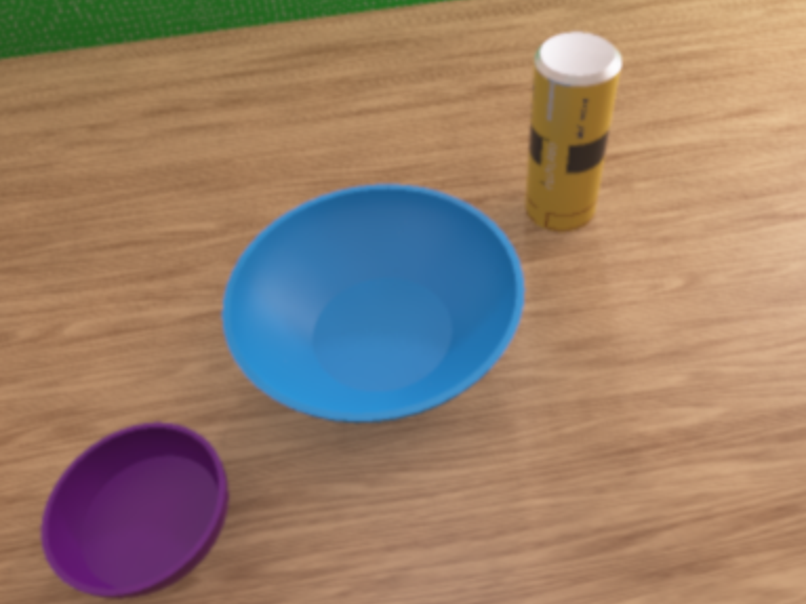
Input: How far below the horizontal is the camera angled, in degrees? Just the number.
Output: 51
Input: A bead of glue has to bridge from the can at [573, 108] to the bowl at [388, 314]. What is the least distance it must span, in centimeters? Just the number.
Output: 5.3
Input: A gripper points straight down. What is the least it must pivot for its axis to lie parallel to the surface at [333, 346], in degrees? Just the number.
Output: 90
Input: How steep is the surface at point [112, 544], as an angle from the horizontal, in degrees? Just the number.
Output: 0
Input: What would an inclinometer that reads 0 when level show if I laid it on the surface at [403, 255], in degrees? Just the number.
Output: 40
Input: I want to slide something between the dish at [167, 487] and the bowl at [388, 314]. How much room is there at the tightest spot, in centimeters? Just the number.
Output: 4.2
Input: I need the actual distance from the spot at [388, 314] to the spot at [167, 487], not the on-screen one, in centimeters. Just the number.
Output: 17.4
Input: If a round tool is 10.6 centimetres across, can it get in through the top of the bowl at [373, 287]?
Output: Yes
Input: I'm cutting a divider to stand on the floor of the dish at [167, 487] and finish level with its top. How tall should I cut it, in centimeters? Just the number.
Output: 2.4
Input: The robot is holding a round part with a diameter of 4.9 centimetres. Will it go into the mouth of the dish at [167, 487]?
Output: Yes
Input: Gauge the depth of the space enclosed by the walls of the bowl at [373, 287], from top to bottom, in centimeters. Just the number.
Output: 4.6
